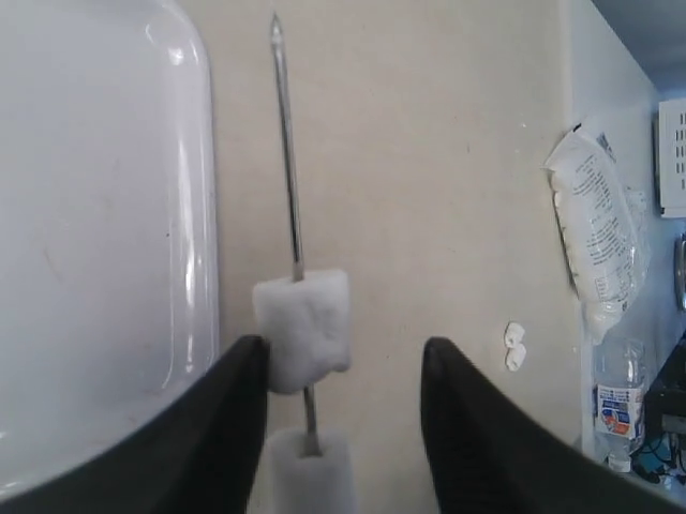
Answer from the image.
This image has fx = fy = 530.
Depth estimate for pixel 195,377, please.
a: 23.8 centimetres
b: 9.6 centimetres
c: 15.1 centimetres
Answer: a
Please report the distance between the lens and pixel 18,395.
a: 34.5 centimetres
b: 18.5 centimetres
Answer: b
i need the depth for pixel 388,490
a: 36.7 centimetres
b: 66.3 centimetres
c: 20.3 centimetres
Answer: a
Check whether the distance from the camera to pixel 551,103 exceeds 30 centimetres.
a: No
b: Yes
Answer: b
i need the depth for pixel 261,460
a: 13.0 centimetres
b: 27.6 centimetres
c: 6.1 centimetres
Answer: b
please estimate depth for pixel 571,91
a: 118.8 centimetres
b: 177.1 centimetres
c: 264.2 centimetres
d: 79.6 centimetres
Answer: d
